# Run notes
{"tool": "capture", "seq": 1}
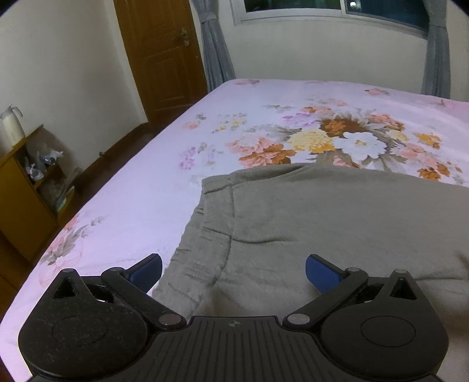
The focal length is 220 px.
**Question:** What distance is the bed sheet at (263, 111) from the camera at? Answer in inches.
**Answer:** 25 inches

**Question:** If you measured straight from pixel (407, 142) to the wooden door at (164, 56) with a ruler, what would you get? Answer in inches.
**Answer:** 82 inches

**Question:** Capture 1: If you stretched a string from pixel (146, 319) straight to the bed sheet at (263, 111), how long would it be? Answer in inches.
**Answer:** 27 inches

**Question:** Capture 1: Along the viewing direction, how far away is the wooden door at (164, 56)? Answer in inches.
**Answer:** 65 inches

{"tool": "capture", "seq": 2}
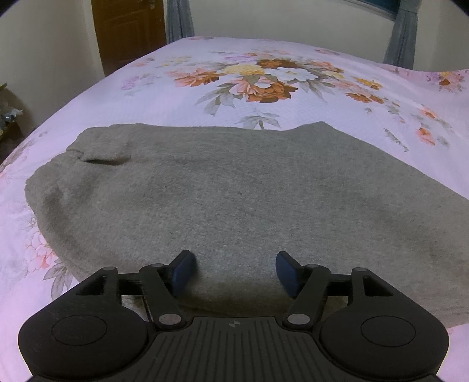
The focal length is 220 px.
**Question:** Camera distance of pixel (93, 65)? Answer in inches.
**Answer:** 66 inches

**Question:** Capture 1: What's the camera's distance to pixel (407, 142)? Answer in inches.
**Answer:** 16 inches

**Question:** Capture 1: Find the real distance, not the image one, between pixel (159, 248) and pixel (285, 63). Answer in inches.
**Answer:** 68 inches

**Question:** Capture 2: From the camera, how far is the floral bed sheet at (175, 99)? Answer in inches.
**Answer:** 14 inches

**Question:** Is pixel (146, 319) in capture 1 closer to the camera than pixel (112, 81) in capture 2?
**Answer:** yes

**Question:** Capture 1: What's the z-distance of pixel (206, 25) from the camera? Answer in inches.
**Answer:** 51 inches

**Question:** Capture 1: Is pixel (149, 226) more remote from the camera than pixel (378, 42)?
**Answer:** no

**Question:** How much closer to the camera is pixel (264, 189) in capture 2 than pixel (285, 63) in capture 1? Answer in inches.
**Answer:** 50 inches

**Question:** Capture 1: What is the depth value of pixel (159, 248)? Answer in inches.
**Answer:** 12 inches

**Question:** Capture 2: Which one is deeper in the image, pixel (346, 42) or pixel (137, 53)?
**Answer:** pixel (137, 53)

